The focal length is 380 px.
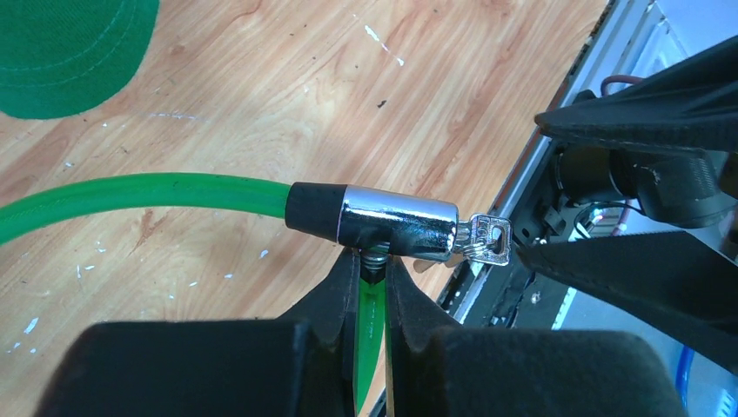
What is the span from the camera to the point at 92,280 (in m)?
0.210

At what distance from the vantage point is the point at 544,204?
36.8cm

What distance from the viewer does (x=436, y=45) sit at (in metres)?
0.326

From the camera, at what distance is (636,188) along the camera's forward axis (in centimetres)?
29.7

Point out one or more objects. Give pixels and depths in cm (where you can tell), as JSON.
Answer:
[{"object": "green cable", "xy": [149, 192]}, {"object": "silver key", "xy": [486, 241], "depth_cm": 13.2}]

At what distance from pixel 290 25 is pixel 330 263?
6.87 inches

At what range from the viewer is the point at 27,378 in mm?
196

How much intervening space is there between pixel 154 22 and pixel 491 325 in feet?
1.126

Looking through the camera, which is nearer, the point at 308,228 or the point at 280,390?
the point at 280,390

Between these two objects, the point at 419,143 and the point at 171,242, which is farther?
the point at 419,143

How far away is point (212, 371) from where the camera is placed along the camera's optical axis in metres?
0.031

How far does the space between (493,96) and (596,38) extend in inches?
7.63

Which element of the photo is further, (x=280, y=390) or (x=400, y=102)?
(x=400, y=102)

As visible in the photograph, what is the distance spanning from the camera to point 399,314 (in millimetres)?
83

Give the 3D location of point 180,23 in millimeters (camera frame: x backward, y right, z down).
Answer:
(-237, -124, -121)

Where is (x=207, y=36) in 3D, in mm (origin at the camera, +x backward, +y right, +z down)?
(-244, -110, -116)

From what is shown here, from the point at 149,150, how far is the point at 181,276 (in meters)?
0.079

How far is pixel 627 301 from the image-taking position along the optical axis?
0.433ft
